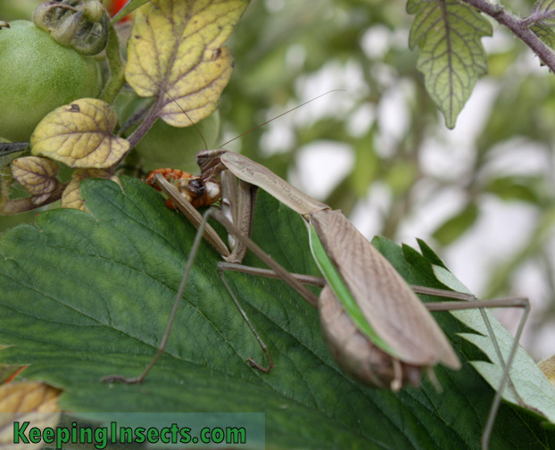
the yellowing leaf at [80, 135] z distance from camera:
8.1 inches
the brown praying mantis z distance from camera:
8.9 inches
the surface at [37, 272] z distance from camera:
8.0 inches
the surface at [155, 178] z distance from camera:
9.3 inches
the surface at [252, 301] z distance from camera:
9.1 inches
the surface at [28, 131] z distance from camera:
8.1 inches
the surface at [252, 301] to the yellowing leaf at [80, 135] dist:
2.5 inches
